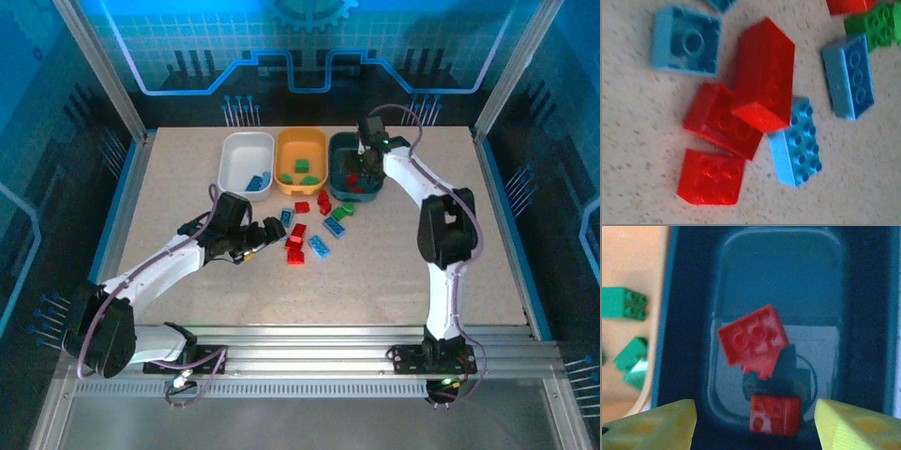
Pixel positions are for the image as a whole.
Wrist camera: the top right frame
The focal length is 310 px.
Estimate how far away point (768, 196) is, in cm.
25.2
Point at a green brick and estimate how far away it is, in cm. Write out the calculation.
Position in the image: (882, 23)
Endpoints: (848, 35), (893, 22)
Span in the image = √((893 - 848)² + (35 - 22)²) = 47 px
Real span ≈ 4.2 cm
Distance from the camera = focal length × real span / span in the image = 310 × 4.2 / 47 = 27.7 cm
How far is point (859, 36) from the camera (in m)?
0.242
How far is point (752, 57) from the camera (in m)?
0.186
